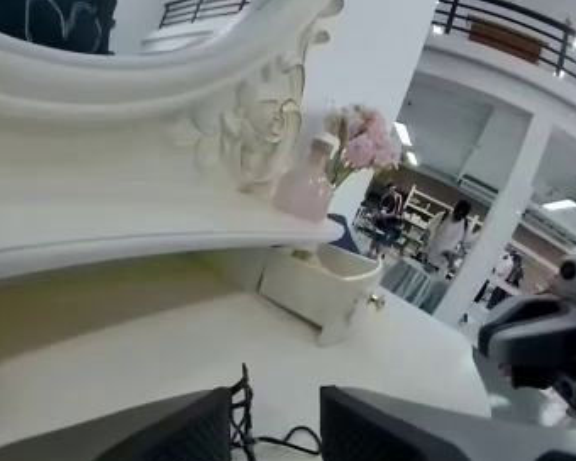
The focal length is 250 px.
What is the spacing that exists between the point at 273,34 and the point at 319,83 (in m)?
0.169

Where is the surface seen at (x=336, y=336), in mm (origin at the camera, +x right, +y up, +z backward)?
(53, -111, -255)

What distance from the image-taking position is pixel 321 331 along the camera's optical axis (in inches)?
10.70

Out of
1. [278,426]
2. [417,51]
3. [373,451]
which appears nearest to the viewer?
[373,451]

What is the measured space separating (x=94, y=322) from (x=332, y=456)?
7.63 inches

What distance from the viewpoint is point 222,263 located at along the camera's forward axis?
1.001 ft

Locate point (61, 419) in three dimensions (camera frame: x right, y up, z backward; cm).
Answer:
(-12.5, -10.1, -8.7)

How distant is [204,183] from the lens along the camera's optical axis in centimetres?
29.8

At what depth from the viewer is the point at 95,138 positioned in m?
0.176

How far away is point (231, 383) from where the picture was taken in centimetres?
16.5

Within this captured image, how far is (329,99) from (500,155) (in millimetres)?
4064

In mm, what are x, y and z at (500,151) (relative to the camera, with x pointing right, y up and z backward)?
(2969, 1183, -3041)

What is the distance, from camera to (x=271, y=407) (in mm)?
156

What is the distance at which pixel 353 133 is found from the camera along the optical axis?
404 mm

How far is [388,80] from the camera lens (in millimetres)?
714

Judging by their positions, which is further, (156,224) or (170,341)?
(170,341)

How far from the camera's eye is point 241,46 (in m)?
0.238

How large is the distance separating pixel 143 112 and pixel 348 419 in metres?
0.249

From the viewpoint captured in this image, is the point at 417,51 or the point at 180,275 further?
the point at 417,51

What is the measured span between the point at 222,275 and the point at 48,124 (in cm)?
23.4

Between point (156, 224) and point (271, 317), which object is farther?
point (271, 317)

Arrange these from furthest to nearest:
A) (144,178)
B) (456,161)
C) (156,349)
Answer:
(456,161)
(144,178)
(156,349)

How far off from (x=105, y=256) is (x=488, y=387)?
46.7 cm
